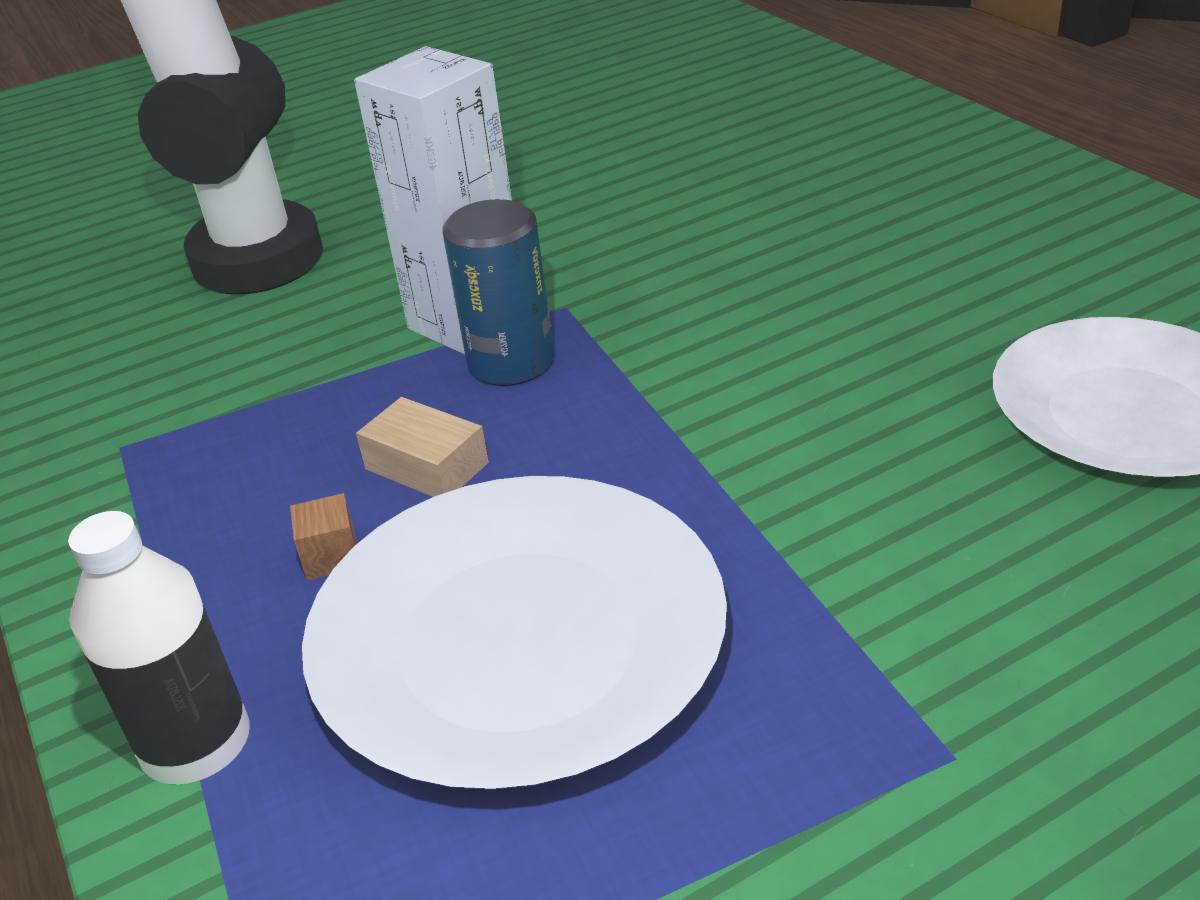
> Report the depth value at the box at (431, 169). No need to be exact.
86 centimetres.
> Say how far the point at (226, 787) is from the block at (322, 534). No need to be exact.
16 centimetres.
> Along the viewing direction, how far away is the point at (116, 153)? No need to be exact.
132 centimetres.
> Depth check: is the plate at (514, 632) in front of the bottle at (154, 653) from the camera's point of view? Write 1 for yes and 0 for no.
0
